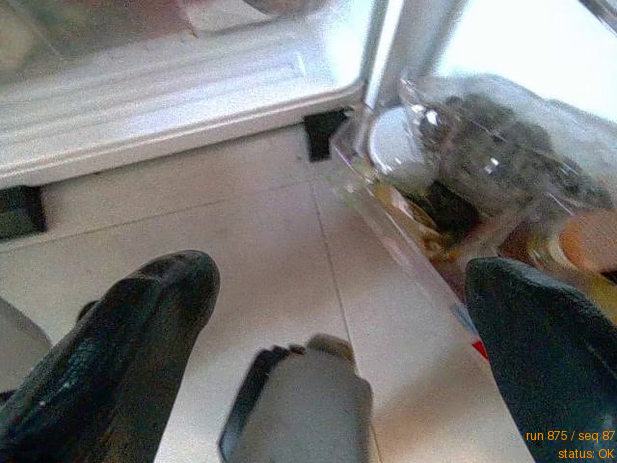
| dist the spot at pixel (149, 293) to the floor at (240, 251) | 50 centimetres. |
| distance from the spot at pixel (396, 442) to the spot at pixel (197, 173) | 46 centimetres. |
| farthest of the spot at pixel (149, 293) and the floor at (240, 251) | The floor at (240, 251). |
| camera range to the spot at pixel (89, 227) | 58 centimetres. |
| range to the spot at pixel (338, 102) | 56 centimetres. |
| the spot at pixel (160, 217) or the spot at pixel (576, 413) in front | The spot at pixel (576, 413). |
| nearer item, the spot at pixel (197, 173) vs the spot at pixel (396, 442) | The spot at pixel (396, 442). |
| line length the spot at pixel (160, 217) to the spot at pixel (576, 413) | 58 centimetres. |
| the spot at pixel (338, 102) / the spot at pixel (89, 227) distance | 41 centimetres. |
